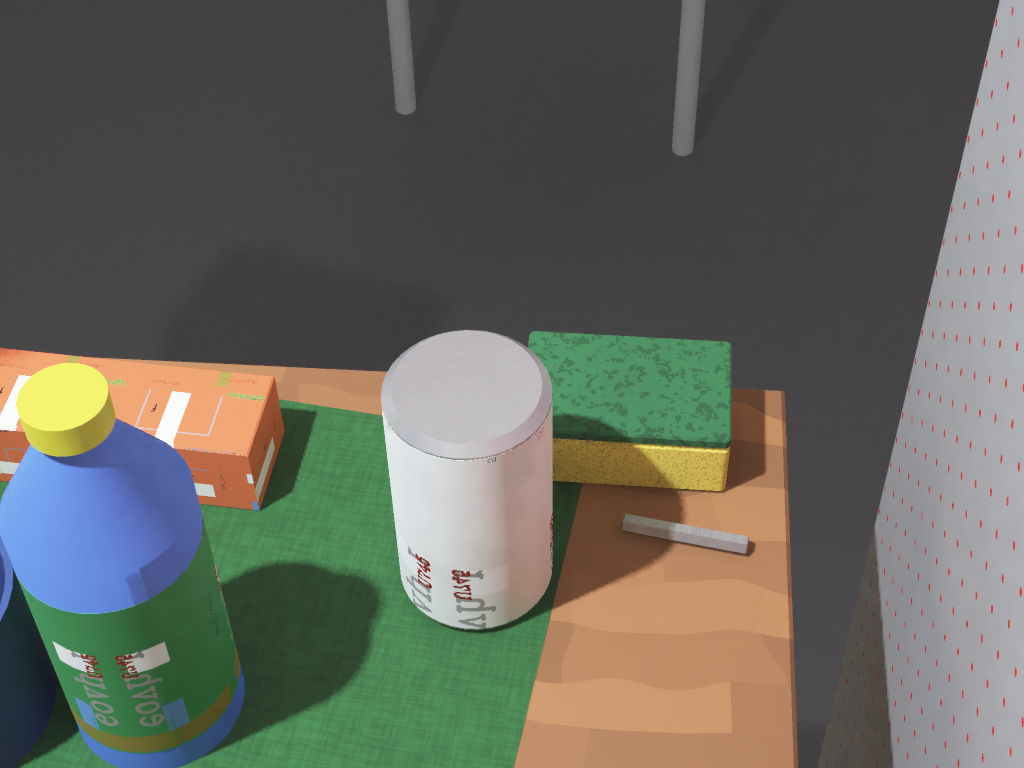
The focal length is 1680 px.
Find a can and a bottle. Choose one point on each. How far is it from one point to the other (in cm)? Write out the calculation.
Can: at (471, 476), depth ≈ 63.2 cm
Bottle: at (119, 576), depth ≈ 57.5 cm
Offset across the image ≈ 12.3 cm
Depth offset = 63.2 − 57.5 = 5.7 cm
Distance = √(offset across the image² + depth offset²) = √(12.3² + 5.7²) = 13.6 cm
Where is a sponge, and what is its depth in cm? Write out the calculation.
Pixel: (639, 409)
Opposite edges: (624, 484), (632, 336)
Size in pixels = √((632 − 624)² + (484 − 336)²) = 148 px
Real size ≈ 6.9 cm
Depth = focal length × real size / size in pixels = 1680 × 6.9 / 148 = 78.3 cm
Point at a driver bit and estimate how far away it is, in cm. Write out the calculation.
Pixel: (685, 534)
Opposite edges: (622, 522), (747, 545)
Size in pixels = √((747 − 622)² + (545 − 522)²) = 127 px
Real size ≈ 5.5 cm
Depth = focal length × real size / size in pixels = 1680 × 5.5 / 127 = 72.8 cm
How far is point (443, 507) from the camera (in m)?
0.648
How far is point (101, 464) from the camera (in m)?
0.564
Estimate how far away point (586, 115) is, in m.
2.262
